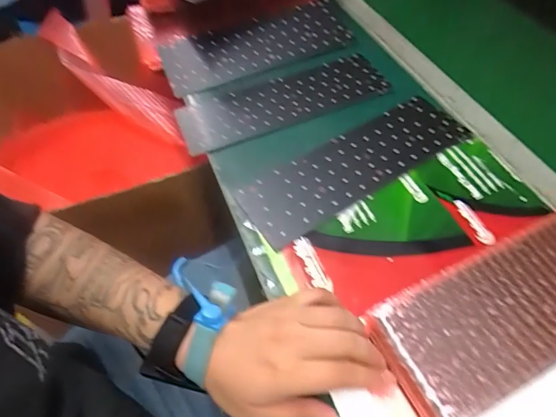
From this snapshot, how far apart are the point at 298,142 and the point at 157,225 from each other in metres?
0.33

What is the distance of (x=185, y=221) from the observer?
70.1cm

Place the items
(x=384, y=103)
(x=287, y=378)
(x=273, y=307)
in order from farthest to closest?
(x=384, y=103)
(x=273, y=307)
(x=287, y=378)

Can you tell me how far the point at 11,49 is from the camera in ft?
3.42

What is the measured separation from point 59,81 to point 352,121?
856 millimetres

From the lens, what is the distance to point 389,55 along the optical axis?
1.967 feet

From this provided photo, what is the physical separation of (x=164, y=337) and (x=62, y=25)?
0.99 meters

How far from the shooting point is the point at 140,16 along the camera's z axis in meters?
0.65

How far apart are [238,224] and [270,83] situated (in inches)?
9.36

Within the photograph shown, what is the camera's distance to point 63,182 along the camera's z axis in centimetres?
104.2

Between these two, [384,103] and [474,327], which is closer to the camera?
[474,327]

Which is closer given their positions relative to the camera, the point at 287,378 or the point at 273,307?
the point at 287,378

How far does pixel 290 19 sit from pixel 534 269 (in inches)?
19.73

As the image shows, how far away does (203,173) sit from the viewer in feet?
2.22

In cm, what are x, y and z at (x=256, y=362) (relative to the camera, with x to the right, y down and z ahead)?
(-1.5, 11.5, 30.7)

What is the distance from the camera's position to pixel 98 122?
104.4 centimetres

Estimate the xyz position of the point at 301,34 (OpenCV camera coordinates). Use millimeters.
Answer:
(36, -266, 625)

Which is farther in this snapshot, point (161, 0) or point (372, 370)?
point (161, 0)

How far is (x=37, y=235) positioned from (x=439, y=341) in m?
0.36

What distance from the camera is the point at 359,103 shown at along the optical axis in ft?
1.81

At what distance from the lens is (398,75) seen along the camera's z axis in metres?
0.58

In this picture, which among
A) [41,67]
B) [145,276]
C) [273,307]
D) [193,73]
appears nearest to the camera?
[273,307]

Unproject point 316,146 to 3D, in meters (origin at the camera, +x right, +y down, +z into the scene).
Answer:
(0.047, -0.076, 0.497)
